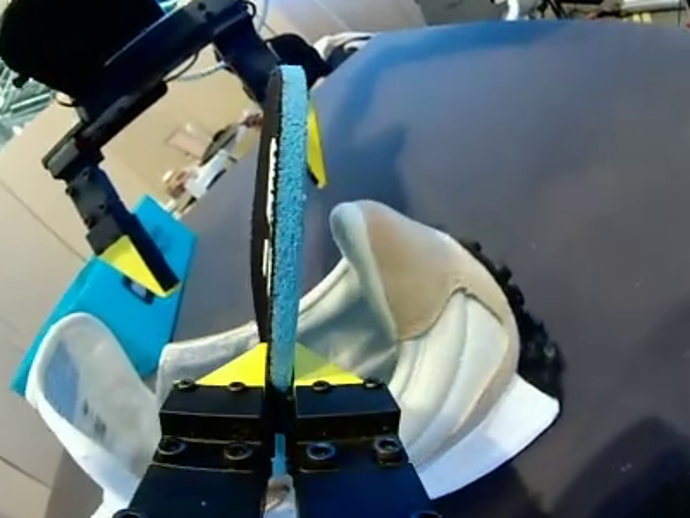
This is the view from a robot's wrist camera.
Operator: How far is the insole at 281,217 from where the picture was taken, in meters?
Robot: 0.081
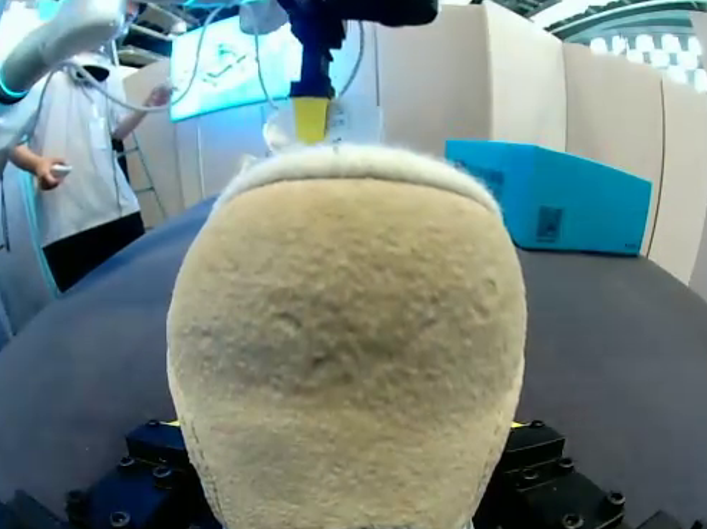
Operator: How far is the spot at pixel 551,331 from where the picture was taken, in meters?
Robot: 0.194
